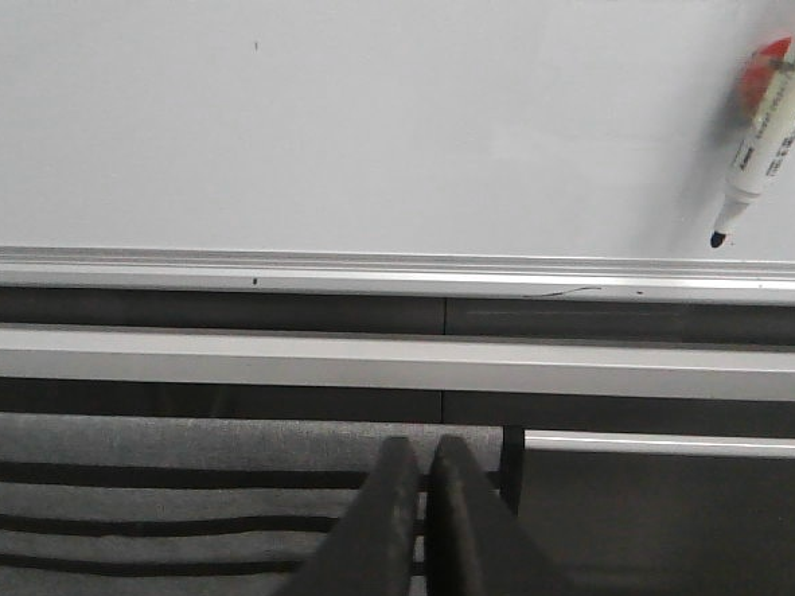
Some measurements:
Measure the gap from the fingertips to the marker pen near 776,113. I need it in centimeters. Roughly is fine. Format: JSON
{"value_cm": 18}
